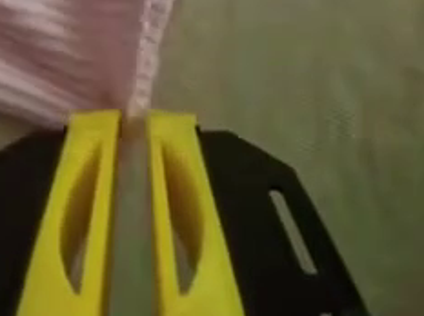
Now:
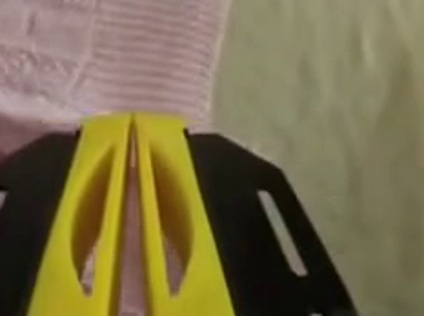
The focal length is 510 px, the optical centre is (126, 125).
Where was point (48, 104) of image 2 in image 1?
out of view
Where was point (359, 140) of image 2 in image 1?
out of view
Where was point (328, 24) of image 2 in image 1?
out of view
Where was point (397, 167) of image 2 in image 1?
out of view
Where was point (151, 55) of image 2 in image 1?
out of view
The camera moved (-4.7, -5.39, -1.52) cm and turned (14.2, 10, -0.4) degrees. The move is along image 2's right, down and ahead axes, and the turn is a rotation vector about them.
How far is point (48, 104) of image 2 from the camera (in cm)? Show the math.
Match in image 1: out of view, so can't triangulate
Depth ≈ 19.3 cm
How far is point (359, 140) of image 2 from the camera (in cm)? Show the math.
Match in image 1: out of view, so can't triangulate
Depth ≈ 21.3 cm
